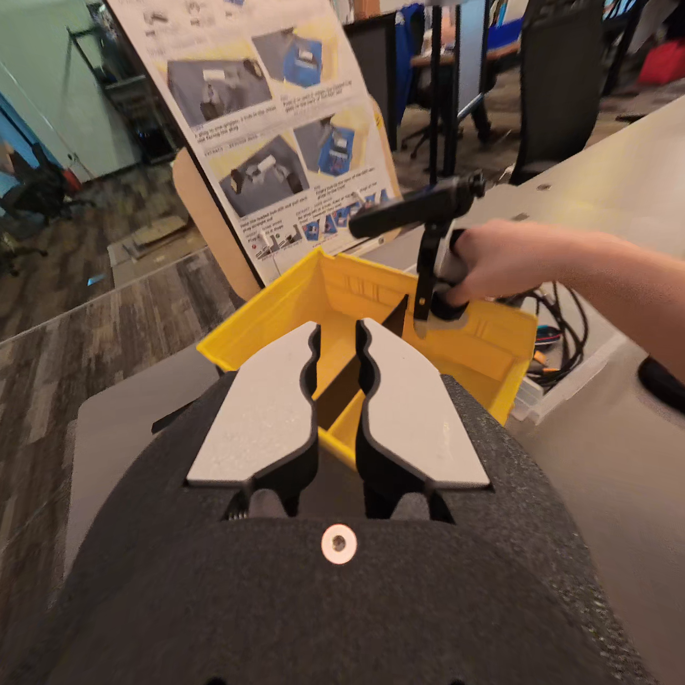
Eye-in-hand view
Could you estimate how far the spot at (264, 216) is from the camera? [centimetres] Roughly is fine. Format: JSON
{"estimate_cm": 44}

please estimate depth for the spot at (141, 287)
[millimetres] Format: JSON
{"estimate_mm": 2391}

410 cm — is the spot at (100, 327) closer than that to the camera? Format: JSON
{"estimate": true}

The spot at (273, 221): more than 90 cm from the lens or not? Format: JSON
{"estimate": false}

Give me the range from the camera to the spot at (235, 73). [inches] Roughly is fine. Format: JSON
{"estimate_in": 15}

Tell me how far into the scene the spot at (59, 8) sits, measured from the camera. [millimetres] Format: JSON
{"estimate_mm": 4122}

